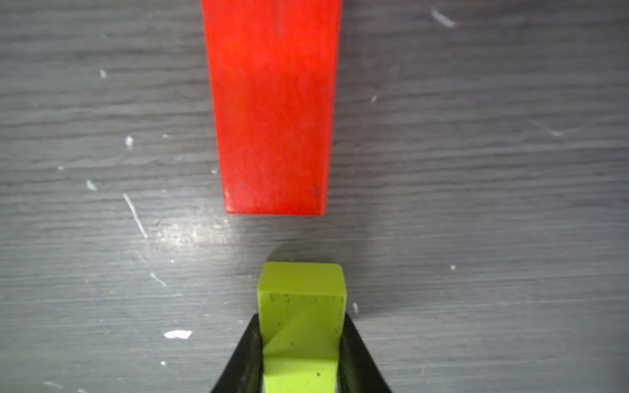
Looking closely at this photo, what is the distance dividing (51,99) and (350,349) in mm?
112

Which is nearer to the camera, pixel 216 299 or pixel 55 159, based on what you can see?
pixel 55 159

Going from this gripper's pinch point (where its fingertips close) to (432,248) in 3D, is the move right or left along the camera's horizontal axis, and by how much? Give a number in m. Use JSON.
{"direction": "right", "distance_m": 0.047}

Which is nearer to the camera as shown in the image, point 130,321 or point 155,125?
point 155,125

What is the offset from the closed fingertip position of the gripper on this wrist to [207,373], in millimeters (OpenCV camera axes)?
(-48, 30, 13)

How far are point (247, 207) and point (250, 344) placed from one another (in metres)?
0.045

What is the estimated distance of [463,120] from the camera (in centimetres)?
6.4

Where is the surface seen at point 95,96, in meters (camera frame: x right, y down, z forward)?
(-0.058, -0.026, 0.061)

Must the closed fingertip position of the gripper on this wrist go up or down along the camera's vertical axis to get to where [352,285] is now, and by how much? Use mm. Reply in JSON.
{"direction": "up", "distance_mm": 18}

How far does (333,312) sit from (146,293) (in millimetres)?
74

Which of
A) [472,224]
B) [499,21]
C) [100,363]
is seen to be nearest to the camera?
[499,21]

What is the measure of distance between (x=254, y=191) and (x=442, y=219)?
64 mm

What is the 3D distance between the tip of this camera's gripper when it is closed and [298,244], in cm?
3.8

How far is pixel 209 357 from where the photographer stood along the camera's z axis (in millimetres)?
104

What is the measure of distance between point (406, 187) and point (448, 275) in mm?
42

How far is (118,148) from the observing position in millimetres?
66

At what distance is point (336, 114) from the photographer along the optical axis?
0.208 feet

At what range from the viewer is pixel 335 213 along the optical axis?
0.075 metres

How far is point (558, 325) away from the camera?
98 millimetres

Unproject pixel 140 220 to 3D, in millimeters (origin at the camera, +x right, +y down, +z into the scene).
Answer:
(-56, 7, 76)

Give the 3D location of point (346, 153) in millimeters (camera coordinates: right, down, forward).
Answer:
(13, -13, 68)

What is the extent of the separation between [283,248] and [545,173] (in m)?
0.089

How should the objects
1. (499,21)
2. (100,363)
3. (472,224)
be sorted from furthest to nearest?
1. (100,363)
2. (472,224)
3. (499,21)

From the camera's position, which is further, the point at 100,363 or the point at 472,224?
the point at 100,363

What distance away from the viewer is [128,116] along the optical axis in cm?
6.3

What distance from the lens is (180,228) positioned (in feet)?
0.253

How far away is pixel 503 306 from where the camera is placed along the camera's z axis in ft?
0.305
